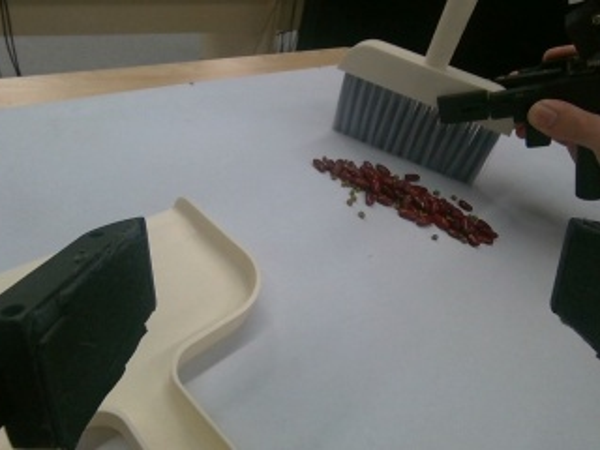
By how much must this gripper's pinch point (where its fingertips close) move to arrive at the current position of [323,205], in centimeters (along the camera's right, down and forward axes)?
(0.6, -1.7, 20.7)

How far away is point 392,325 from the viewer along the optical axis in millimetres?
240

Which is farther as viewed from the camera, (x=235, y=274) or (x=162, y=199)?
(x=162, y=199)

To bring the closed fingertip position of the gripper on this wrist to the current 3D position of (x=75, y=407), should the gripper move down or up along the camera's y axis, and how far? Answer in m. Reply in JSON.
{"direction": "down", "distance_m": 0.027}

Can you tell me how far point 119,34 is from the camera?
1.39 meters

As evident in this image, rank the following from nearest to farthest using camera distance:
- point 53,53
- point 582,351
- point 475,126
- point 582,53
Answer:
1. point 582,351
2. point 582,53
3. point 475,126
4. point 53,53

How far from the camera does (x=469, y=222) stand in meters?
0.34

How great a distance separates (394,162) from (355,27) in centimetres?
109.6

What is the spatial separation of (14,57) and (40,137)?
1238mm

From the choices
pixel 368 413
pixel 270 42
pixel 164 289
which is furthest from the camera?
pixel 270 42

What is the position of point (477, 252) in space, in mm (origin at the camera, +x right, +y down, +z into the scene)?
(138, 21, 312)

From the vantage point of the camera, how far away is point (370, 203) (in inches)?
12.97

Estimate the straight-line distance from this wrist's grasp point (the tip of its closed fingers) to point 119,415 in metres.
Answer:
0.12

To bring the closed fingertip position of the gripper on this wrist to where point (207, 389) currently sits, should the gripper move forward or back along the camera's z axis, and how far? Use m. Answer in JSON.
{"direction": "forward", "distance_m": 0.078}

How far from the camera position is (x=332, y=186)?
34.2 cm

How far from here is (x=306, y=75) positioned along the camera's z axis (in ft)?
1.75

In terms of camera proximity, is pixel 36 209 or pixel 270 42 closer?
pixel 36 209

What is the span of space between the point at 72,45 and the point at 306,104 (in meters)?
1.23

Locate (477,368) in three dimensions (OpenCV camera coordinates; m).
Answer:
(0.101, 0.082, 0.228)

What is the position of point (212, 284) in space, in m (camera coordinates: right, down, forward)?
(-0.050, 0.034, 0.235)

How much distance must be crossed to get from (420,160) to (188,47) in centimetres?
143.6

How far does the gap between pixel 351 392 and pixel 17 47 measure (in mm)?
1503

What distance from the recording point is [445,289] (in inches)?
10.71

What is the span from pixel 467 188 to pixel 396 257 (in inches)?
5.76

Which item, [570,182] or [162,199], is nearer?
[162,199]

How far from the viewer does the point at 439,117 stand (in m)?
0.34

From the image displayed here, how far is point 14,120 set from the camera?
1.062 feet
